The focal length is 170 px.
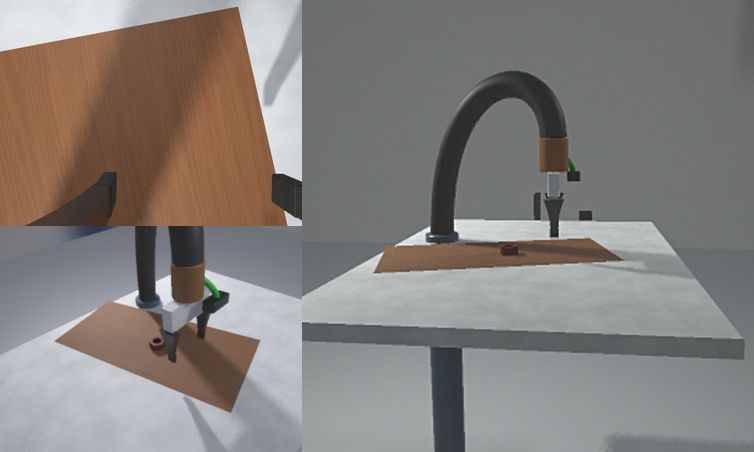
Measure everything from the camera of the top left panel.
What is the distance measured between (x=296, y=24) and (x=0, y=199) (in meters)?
0.332

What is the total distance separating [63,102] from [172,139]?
11.0 centimetres

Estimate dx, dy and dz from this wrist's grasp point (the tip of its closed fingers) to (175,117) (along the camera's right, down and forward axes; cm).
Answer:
(-0.6, -4.4, 5.4)

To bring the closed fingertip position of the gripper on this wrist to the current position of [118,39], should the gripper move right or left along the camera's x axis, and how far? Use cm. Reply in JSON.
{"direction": "left", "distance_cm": 6.0}

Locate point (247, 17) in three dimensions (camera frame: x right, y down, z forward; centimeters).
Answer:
(9.6, -9.5, 17.4)

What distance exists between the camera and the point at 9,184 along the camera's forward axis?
0.529 ft

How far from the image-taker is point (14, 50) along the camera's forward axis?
0.165 meters

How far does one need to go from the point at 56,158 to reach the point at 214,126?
153mm

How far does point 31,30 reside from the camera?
166 millimetres

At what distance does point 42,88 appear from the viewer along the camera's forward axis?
0.541 ft

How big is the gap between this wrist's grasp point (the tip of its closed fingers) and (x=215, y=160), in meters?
0.064

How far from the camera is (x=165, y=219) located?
166mm

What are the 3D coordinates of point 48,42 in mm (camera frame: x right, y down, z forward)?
(-97, -68, 166)

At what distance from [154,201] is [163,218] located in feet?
0.059

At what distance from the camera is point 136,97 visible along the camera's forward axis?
0.168 m

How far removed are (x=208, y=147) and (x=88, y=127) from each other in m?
0.117

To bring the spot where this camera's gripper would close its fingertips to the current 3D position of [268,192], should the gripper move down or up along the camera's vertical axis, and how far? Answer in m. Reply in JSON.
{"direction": "down", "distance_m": 0.029}

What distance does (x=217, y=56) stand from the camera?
172 mm

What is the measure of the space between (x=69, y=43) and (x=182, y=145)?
14.6 cm

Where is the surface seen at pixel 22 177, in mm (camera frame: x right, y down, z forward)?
(-119, 60, 162)

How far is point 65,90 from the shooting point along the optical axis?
166 millimetres

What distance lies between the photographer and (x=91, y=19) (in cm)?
16.8
